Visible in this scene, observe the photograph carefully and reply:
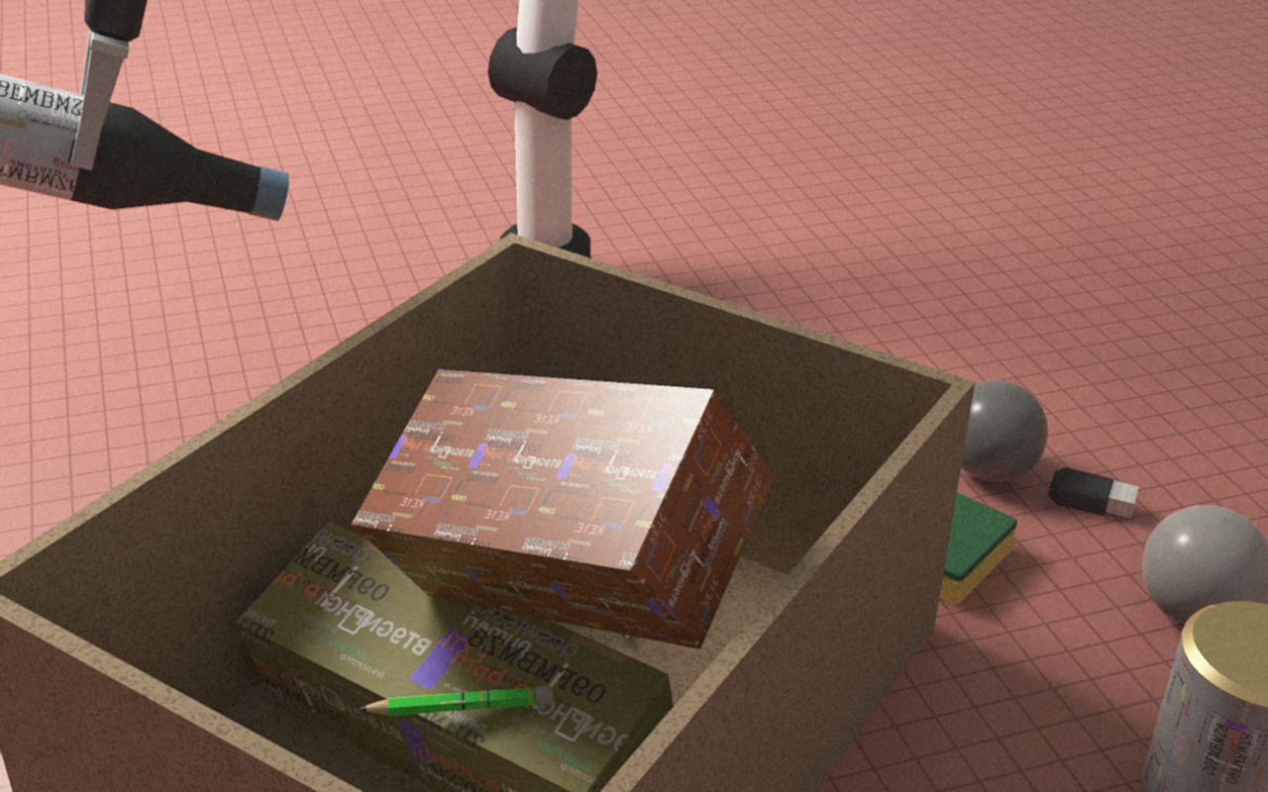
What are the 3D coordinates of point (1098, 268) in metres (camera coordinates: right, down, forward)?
(0.383, -0.105, 1.277)

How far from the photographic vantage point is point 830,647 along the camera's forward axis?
73.4cm

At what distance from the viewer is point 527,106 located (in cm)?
115.1

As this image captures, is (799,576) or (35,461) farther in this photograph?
(35,461)

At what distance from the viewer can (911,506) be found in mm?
779

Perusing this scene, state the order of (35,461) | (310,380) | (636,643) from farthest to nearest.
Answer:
(35,461)
(636,643)
(310,380)

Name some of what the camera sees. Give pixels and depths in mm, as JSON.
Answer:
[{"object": "pencil", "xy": [463, 701], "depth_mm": 717}, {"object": "box", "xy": [423, 644], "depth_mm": 760}]

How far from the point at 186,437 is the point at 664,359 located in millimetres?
354

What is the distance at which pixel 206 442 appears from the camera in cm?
75.1

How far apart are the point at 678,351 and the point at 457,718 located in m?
0.271

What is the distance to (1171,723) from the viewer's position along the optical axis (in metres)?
0.750

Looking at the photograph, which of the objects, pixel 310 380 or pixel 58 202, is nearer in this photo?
pixel 310 380

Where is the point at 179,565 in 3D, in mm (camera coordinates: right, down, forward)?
(-224, 84, 762)

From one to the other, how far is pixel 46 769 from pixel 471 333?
13.77 inches

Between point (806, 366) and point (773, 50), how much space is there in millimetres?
904

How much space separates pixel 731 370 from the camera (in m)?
0.885

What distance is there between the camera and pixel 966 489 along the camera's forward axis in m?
1.016

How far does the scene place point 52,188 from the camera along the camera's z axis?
2.825 ft
